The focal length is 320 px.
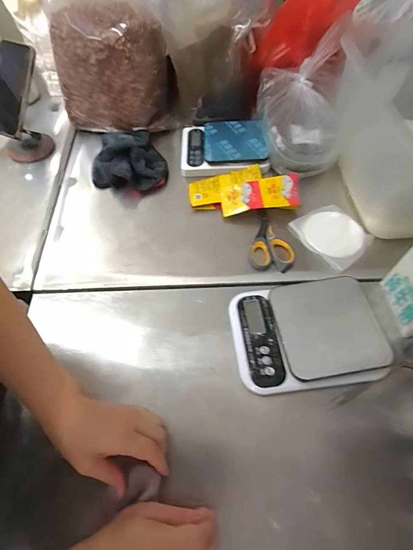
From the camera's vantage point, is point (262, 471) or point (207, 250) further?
point (207, 250)

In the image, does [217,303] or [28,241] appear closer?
[217,303]

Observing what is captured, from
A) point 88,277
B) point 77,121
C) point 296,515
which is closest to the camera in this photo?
point 296,515

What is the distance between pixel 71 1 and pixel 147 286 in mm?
574

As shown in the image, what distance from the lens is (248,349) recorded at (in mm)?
437

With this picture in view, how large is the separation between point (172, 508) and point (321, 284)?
336mm

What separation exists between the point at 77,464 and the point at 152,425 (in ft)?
0.276

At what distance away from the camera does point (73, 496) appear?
39.8 centimetres

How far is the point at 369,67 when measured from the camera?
572mm

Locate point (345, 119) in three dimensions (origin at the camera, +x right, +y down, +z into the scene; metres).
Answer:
(0.246, -0.276, 0.567)

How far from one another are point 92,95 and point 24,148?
184 mm

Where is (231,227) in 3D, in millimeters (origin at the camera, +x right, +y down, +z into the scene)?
(44, -84, 565)

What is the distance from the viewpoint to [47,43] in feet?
2.345

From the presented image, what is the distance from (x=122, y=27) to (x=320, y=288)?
1.825 feet

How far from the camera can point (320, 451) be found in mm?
392

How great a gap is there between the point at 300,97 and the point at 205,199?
0.261m

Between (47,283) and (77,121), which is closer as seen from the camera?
(47,283)

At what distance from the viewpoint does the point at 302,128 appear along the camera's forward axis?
586 mm

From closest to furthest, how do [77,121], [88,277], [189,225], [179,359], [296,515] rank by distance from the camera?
[296,515]
[179,359]
[88,277]
[189,225]
[77,121]

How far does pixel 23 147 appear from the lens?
0.672 meters

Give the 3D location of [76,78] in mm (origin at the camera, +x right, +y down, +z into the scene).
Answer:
(-252, -381, 619)

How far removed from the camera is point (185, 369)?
17.54 inches

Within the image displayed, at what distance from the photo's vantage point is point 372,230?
20.93 inches
